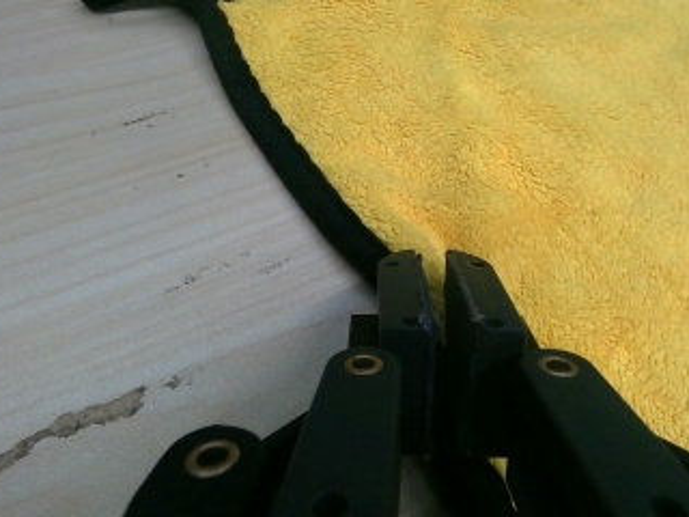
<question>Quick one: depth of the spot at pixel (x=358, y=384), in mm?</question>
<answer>That's 66 millimeters.</answer>
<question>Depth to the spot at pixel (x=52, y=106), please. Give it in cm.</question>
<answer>Around 15.0 centimeters.</answer>
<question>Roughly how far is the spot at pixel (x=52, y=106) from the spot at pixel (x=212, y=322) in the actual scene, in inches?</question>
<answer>Roughly 3.6 inches.</answer>
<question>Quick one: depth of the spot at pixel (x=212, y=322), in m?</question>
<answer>That's 0.113 meters.</answer>
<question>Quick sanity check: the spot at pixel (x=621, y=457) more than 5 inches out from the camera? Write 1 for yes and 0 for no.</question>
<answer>0</answer>
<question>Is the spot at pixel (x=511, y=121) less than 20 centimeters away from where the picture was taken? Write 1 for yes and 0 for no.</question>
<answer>1</answer>
